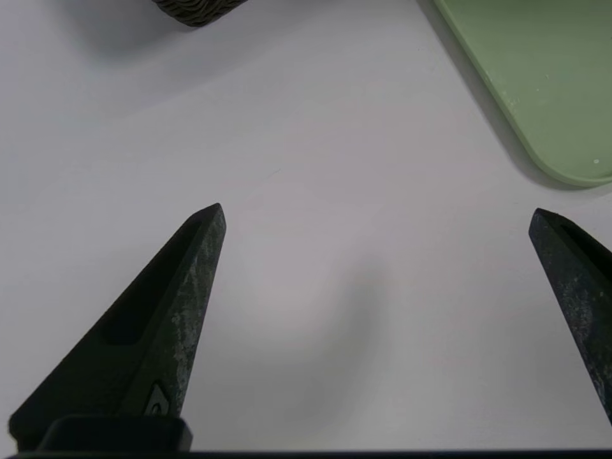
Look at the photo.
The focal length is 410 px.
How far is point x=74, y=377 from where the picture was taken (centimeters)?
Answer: 7.1 centimeters.
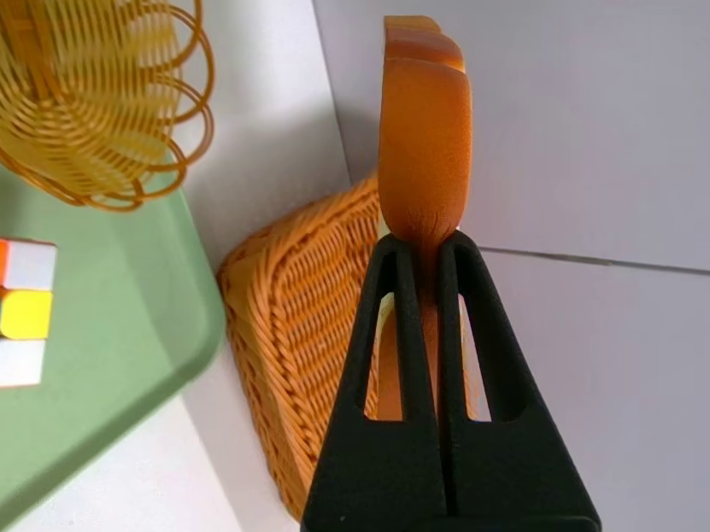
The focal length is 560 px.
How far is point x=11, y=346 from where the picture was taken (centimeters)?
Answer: 20.9 centimeters.
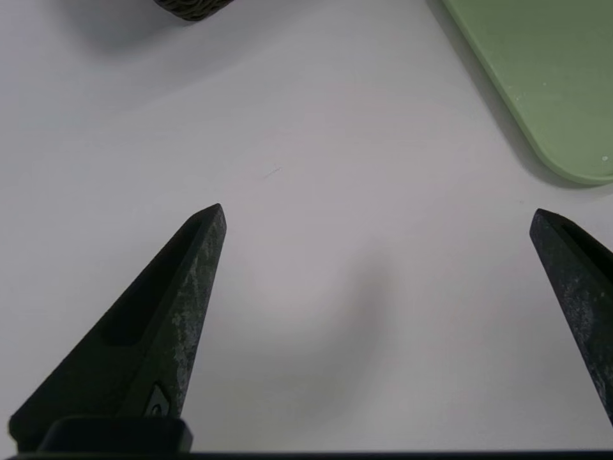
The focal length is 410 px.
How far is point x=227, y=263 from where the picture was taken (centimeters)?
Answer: 25.8 centimeters.
